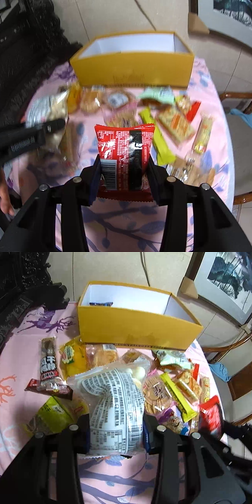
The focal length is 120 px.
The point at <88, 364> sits 231 mm from the camera.
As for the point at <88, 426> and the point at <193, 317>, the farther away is the point at <193, 317>.
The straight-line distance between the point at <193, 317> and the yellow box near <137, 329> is 198 mm.
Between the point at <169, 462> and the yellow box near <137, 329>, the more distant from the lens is the yellow box near <137, 329>.
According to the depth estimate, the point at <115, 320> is 232 mm from the camera.
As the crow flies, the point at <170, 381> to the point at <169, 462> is 237 mm.
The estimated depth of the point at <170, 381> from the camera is 269 mm.
